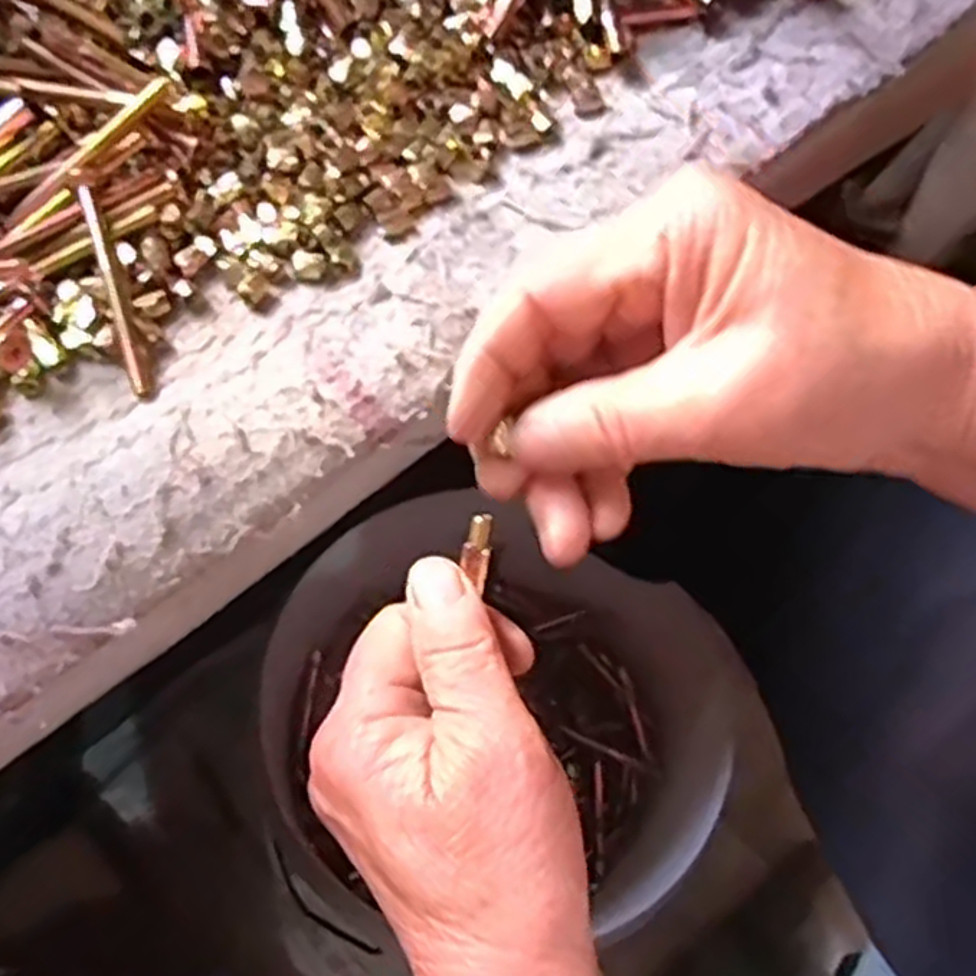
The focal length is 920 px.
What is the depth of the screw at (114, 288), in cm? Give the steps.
Opposite edges: (86, 184), (147, 399)
Physical size ≈ 6.8 cm
Size in the image = √((147 - 86)² + (399 - 184)²) = 223 px
Depth = focal length · physical size / size in the image = 920 · 6.8 / 223 = 28.1 cm
